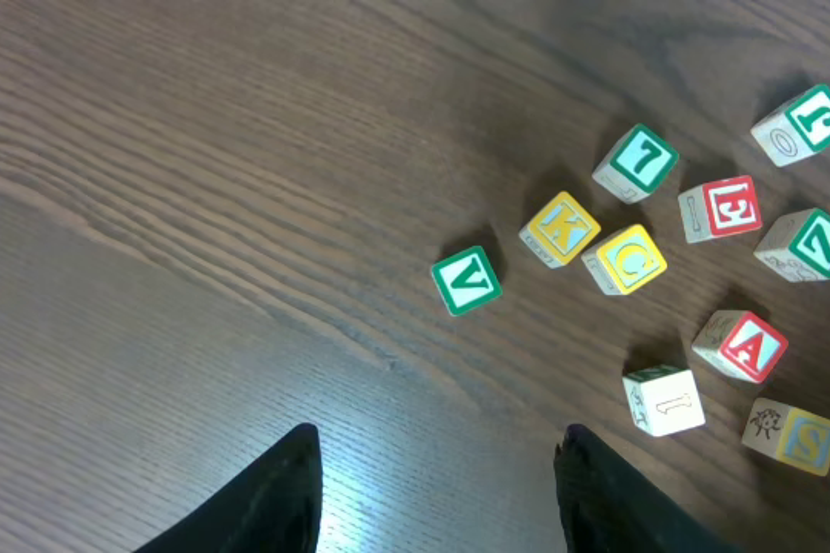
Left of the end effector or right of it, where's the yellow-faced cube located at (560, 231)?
right
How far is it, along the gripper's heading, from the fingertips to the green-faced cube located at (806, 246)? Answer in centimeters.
18.1
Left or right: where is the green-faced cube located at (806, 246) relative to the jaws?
right
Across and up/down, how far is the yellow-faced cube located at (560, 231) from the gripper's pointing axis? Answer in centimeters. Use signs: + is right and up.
(6.8, -2.5)
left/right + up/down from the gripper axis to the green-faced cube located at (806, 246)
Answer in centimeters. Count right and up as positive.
(20.4, -3.2)
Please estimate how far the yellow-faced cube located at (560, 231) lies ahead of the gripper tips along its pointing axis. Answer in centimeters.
18.4
